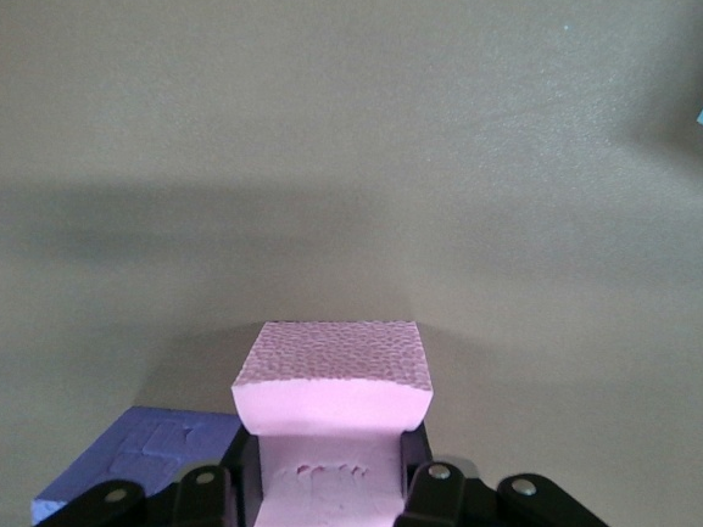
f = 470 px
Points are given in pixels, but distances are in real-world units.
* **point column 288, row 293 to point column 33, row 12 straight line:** 5.6 in
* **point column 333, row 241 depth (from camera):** 7.4 in
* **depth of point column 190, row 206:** 7.4 in
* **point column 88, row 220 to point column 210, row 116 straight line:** 2.6 in
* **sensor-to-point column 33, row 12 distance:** 7.0 in
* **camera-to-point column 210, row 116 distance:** 7.1 in
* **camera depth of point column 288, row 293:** 7.6 in
